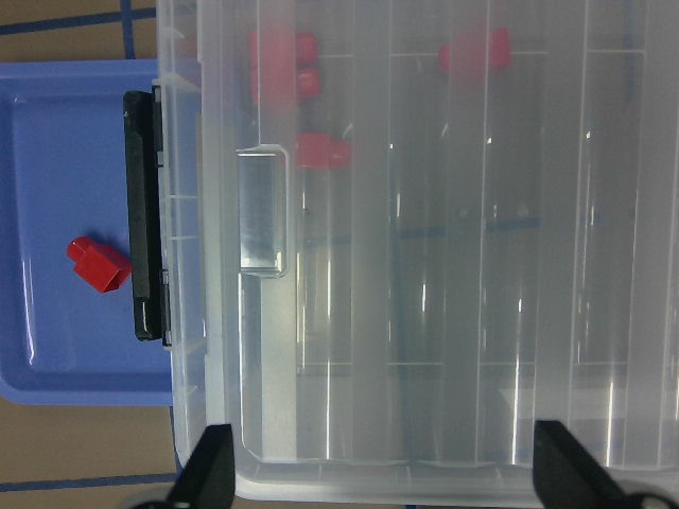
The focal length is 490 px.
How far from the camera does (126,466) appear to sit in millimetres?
517

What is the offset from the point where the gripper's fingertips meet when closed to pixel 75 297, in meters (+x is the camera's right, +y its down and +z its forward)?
(-0.285, -0.016, 0.343)

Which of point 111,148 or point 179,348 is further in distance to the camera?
point 111,148

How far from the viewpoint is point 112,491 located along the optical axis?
1.706 feet

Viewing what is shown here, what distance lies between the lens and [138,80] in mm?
462

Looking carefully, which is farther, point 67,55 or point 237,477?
point 67,55

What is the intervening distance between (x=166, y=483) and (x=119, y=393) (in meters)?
0.112

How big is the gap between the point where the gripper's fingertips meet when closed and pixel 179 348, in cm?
19.9

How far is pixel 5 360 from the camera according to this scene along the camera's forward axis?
491 millimetres

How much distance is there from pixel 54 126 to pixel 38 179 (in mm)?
56

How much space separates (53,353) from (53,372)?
2.0 centimetres

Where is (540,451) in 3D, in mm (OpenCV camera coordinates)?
(56, 56, 140)

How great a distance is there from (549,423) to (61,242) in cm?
50.1

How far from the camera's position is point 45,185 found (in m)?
0.494

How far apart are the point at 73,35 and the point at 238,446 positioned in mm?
424

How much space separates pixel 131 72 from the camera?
17.93 inches

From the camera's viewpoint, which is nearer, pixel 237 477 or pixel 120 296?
pixel 237 477

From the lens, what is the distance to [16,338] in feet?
1.640

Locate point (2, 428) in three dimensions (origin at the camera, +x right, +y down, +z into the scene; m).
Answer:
(-0.360, 0.183, 0.518)

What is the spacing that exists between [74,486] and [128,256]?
256mm

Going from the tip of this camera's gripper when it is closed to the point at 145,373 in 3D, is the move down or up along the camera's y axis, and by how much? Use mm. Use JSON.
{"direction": "down", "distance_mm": 64}

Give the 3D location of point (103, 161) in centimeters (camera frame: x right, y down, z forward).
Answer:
(-23.8, -9.5, 49.0)

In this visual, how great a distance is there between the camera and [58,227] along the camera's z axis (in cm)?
49.7

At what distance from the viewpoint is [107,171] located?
0.491 m
